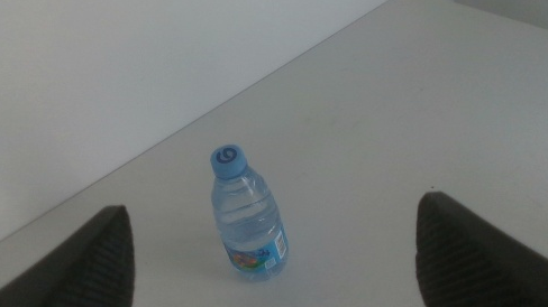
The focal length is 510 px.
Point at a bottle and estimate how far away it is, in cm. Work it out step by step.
Pixel: (248, 222)
Edges: (216, 222), (276, 202)
Apparent size = √((276 − 216)² + (222 − 202)²) = 63 px
Physical size ≈ 6.2 cm
Distance = focal length × physical size ÷ apparent size = 510 × 6.2 ÷ 63 = 50.2 cm
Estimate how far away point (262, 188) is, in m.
0.49
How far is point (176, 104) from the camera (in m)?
0.75
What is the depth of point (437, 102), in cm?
69.6
